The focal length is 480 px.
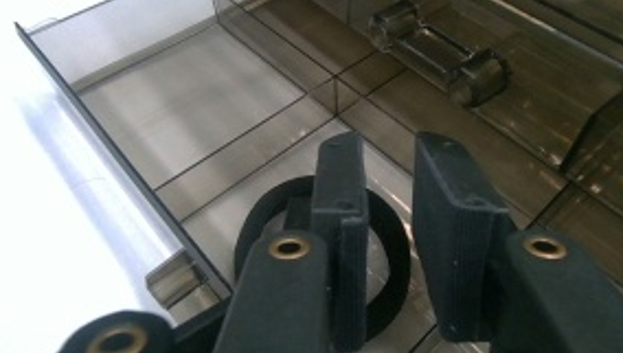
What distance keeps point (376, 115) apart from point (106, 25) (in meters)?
0.098

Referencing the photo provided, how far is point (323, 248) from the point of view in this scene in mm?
57

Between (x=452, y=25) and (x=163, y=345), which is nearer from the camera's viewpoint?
(x=163, y=345)

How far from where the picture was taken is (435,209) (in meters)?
0.070

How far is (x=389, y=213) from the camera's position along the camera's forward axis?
13.0 centimetres

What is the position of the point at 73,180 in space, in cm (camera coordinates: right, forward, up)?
(-7.3, 15.1, -0.1)

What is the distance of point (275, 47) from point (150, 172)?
0.064m

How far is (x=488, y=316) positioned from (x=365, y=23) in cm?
8.8

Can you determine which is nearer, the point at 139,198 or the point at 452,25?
the point at 452,25

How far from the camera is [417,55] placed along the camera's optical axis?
0.108 metres

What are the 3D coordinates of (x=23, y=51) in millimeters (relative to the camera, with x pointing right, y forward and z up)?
(-114, 190, 50)

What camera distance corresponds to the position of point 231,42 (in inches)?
7.42

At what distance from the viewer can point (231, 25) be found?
188 mm

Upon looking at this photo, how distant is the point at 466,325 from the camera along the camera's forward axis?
6.5cm

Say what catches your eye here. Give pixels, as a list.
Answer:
- black ring [268,213]
- clear bar handle [435,55]

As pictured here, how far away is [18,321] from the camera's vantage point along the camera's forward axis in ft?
0.406

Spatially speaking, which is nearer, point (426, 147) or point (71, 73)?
point (426, 147)

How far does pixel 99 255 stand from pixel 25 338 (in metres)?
0.025
